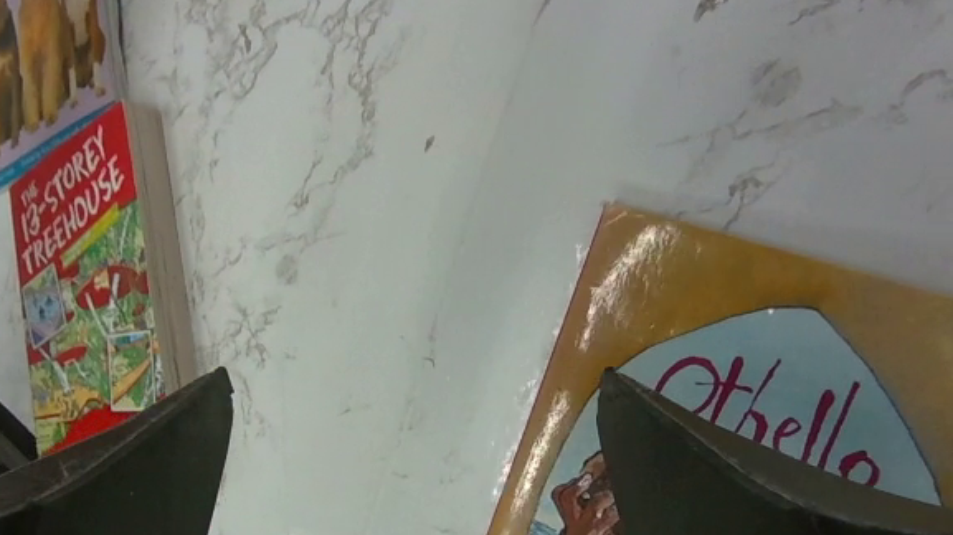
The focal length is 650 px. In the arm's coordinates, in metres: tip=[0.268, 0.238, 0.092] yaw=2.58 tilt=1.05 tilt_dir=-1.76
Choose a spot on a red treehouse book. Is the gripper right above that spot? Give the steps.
Red treehouse book: at (96, 375)
Spot straight below the gripper: (542, 378)
Error right in the picture ≈ -0.238 m
Error up in the picture ≈ -0.002 m
Picture right, in the arm's axes = (cos(yaw), sin(yaw)) = (cos(2.58), sin(2.58)) = (-0.846, 0.533)
Picture up, in the arm's axes = (-sin(yaw), cos(yaw)) = (-0.533, -0.846)
Move = error right * picture right + error up * picture up = -0.238 * (-0.846, 0.533) + (-0.002) * (-0.533, -0.846) = (0.202, -0.125) m
Goal = tip + move = (0.268, 0.238) + (0.202, -0.125) = (0.470, 0.113) m
Distance to move = sqrt(0.202^2 + (-0.125)^2) = 0.238 m
Lined up (within 0.02 m)? 0.238 >= 0.02, so no
